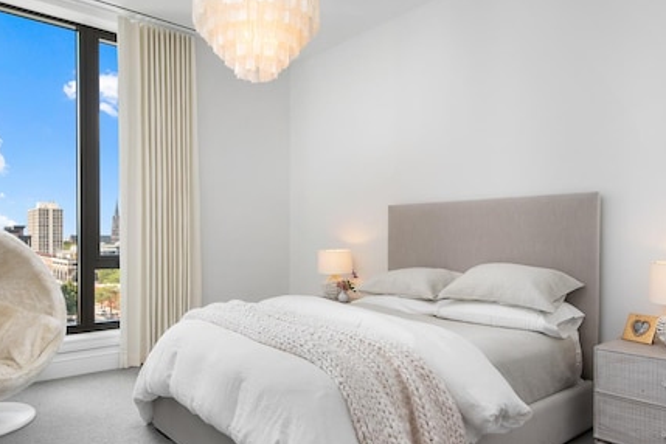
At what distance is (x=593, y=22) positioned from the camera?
293cm

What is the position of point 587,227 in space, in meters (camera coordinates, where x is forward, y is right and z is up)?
(2.82, 1.38, -0.04)

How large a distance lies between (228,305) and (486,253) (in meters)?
1.69

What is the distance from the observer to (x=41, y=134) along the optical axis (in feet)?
12.3

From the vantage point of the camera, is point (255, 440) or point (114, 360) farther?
point (114, 360)

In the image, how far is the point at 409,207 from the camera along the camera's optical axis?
3795mm

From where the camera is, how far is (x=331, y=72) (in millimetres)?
4559

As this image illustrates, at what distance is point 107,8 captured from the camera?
3742mm

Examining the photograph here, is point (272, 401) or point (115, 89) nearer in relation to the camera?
point (272, 401)

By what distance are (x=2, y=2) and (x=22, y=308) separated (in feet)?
7.39

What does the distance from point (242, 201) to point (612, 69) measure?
9.82 feet

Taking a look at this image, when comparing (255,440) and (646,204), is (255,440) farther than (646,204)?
No

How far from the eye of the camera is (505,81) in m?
3.34

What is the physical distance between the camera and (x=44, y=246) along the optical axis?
3708 millimetres

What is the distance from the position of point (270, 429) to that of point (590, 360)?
203cm

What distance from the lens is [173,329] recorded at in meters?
2.43

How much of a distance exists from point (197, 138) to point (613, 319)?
10.8ft

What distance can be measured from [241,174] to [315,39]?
134 cm

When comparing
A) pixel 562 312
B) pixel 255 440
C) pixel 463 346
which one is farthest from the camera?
pixel 562 312

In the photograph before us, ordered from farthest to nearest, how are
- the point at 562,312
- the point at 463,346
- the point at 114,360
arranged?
the point at 114,360
the point at 562,312
the point at 463,346

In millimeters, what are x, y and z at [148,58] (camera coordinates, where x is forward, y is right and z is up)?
(3916, -1463, 1284)

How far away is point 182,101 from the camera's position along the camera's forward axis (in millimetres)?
4102

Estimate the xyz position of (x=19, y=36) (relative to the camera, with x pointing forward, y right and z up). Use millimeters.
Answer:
(3721, -2387, 1405)
